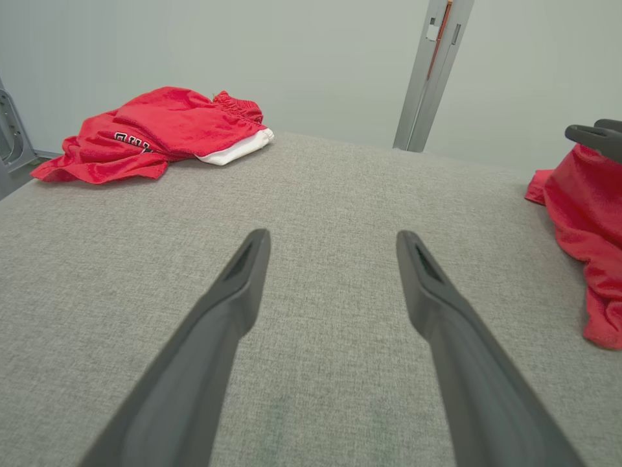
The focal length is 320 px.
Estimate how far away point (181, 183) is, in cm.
28.9
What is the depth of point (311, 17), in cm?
59.9
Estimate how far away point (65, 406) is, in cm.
14.3
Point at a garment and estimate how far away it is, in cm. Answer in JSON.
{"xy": [172, 125], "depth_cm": 31.4}
